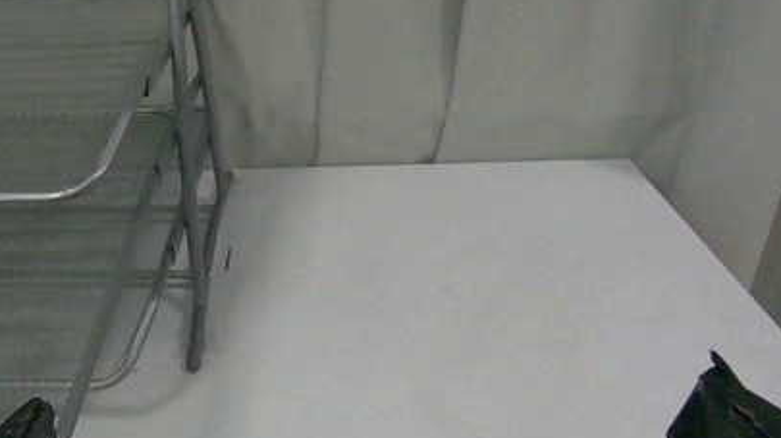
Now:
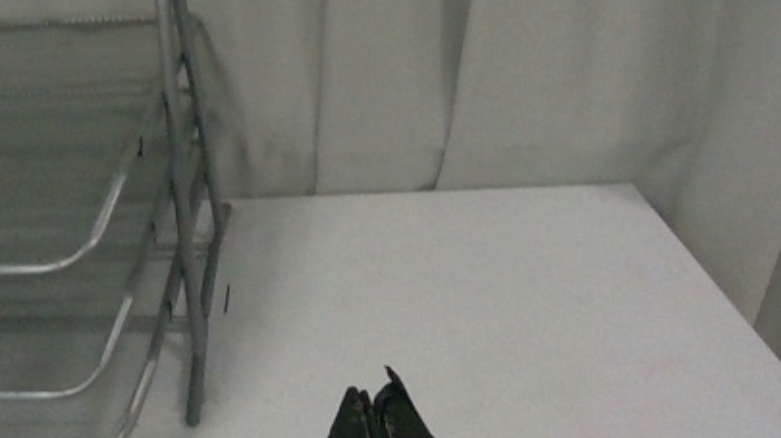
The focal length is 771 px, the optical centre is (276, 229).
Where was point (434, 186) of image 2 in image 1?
[434, 158]
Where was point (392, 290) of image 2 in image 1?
[391, 251]
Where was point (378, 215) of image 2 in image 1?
[378, 183]
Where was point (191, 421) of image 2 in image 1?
[192, 367]
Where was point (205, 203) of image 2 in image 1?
[207, 171]
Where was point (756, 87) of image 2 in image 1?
[751, 59]
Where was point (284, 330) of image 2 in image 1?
[284, 287]
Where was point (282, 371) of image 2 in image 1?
[281, 323]
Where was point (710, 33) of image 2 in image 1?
[706, 7]
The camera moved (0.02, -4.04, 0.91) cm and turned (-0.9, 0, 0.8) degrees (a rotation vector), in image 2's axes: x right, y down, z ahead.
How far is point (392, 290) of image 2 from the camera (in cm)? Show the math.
In image 1: (391, 251)
Lens distortion: small
Without the rotation = (391, 251) rotated by (0.9, 0, -0.8) degrees = (391, 237)
Disparity in y = 237 - 290 = -53 px
Pixels from centre = 237 - 229 = 8 px
Depth = (focal length * move down - pixels from centre * move ahead) / disparity = (771 * (-4.04) - 8 * 0.91) / (-53) = (-3114.84 - 7.28) / (-53) = -3122.12 / (-53) = 58.9 cm
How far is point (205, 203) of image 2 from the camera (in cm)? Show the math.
In image 1: (207, 171)
Lens distortion: small
Without the rotation = (207, 171) rotated by (0.9, 0, -0.8) degrees = (206, 160)
Disparity in y = 160 - 203 = -43 px
Pixels from centre = 160 - 229 = -69 px
Depth = (focal length * move down - pixels from centre * move ahead) / disparity = (771 * (-4.04) - (-69) * 0.91) / (-43) = (-3114.84 - (-62.79)) / (-43) = -3052.05 / (-43) = 71.0 cm
